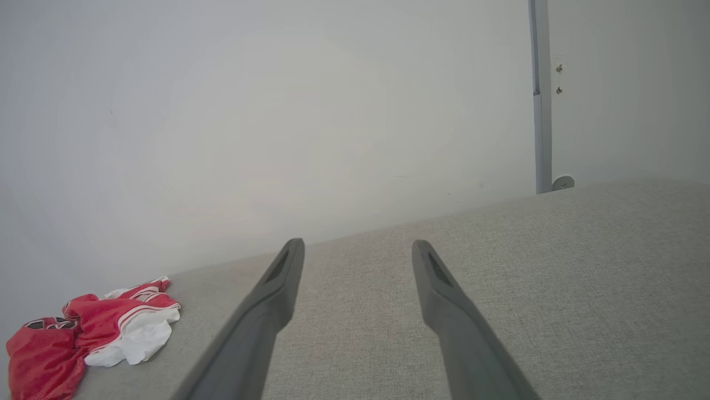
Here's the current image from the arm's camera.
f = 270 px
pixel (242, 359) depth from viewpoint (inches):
2.5
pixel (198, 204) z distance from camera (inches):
23.9
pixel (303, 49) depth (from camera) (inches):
17.9
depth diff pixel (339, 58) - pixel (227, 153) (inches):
-3.5
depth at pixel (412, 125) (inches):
19.5
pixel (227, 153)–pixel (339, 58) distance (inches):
11.3
